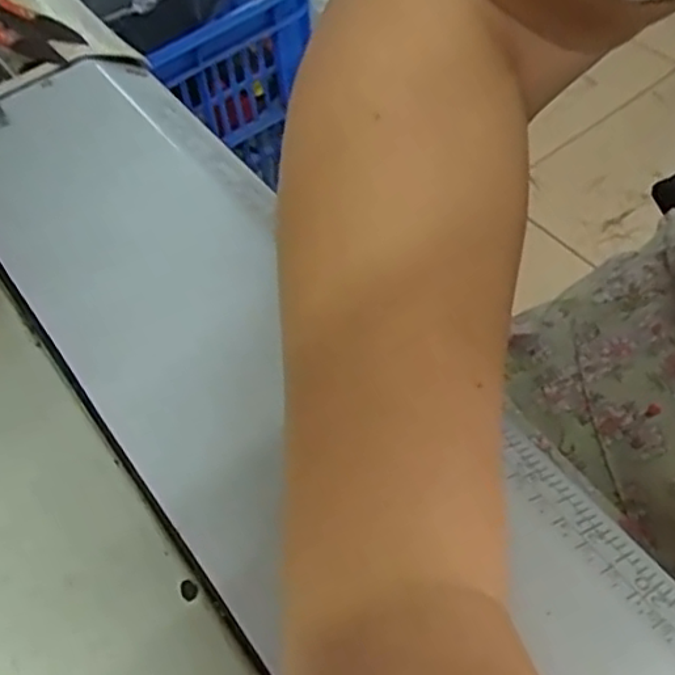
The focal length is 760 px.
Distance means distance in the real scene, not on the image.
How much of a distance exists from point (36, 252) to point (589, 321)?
0.30 meters

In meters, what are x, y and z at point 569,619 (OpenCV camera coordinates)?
(0.066, 0.081, 0.215)

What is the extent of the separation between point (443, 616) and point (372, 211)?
115 millimetres

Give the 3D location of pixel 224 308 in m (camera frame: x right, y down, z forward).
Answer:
(-0.043, -0.011, 0.291)

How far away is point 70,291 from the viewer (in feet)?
1.00

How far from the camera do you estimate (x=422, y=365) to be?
20.5 cm

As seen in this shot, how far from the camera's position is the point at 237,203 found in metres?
0.33

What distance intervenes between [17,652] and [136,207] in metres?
0.18

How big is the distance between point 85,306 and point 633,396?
0.28m

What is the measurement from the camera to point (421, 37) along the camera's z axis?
0.803 feet

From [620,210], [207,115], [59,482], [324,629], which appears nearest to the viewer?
[324,629]

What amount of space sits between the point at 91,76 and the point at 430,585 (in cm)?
31.1

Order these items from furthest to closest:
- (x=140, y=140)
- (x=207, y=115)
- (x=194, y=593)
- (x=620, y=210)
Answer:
(x=620, y=210), (x=207, y=115), (x=140, y=140), (x=194, y=593)

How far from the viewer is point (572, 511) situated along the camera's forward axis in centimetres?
25.3

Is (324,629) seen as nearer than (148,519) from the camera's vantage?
Yes

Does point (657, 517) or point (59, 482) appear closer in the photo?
point (59, 482)

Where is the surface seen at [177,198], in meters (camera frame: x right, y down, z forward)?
(-0.070, -0.060, 0.336)

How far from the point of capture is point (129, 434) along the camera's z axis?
0.27m

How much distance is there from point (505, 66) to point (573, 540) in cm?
15.0

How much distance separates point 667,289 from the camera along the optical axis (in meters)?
0.44

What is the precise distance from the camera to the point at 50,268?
0.31 m

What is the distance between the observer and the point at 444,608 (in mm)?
175

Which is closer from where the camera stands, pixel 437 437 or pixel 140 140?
pixel 437 437
